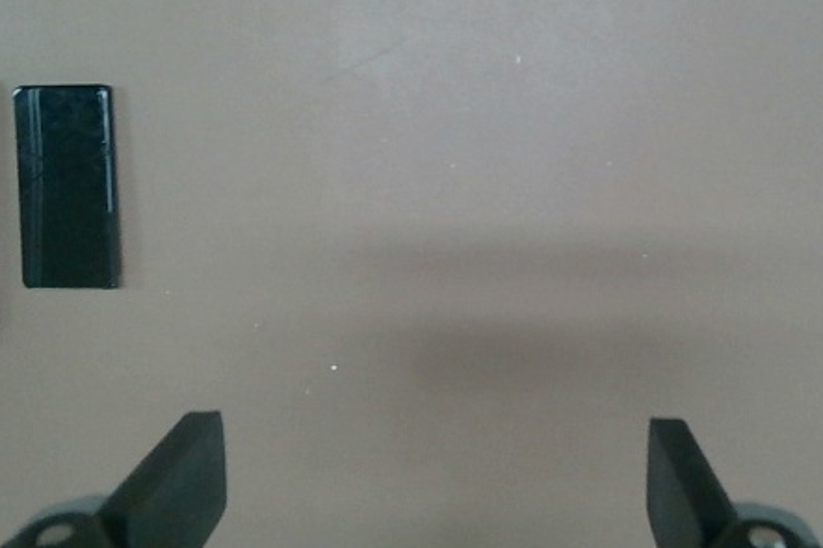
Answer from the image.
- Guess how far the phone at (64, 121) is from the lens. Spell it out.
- Fifty-five centimetres
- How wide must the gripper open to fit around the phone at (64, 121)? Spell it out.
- Eight centimetres
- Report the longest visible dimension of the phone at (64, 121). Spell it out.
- Fifteen centimetres
